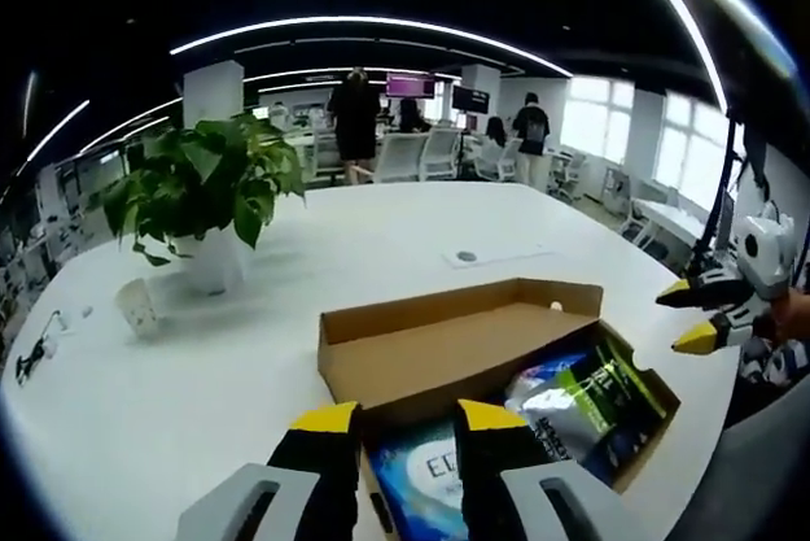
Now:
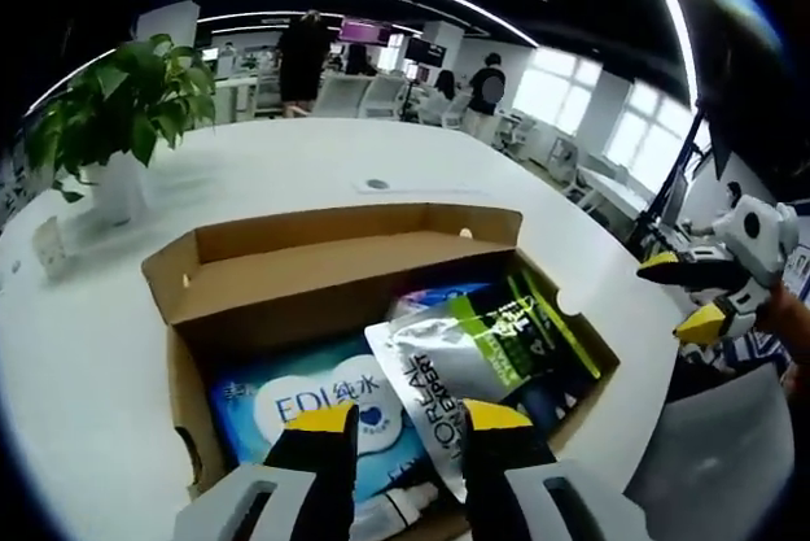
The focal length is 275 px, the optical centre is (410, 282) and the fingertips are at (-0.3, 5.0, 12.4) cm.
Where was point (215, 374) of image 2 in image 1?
[374, 444]
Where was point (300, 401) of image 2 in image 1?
[445, 460]
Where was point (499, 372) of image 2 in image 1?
[594, 423]
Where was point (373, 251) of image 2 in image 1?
[483, 328]
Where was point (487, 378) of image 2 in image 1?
[586, 428]
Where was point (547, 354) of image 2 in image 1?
[626, 405]
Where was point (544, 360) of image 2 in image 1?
[625, 409]
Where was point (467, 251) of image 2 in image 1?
[563, 328]
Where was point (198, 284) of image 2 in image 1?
[344, 368]
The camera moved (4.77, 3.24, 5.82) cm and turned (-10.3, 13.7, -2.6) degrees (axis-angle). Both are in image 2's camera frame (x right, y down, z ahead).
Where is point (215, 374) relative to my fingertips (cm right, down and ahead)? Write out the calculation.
In image 1: (374, 444)
Lens distortion: too large to triangulate
Depth by eye ≈ 14.6 cm
Right of the camera ≈ -13.4 cm
Down from the camera ≈ 6.3 cm
From the fingertips = (right, down, depth) − fingertips = (-13.4, 6.3, 14.6) − (-0.3, 5.0, 12.4) = (-13.1, 1.3, 2.2) cm
Is that point where the fingertips would close? no
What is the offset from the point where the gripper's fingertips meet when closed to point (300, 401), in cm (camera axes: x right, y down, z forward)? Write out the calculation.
In image 1: (445, 460)
Lens distortion: too large to triangulate
Depth by eye ≈ 16.0 cm
Right of the camera ≈ -7.4 cm
Down from the camera ≈ 7.9 cm
From the fingertips = (right, down, depth) − fingertips = (-7.4, 7.9, 16.0) − (-0.3, 5.0, 12.4) = (-7.1, 2.9, 3.6) cm
Is that point where the fingertips would close? no
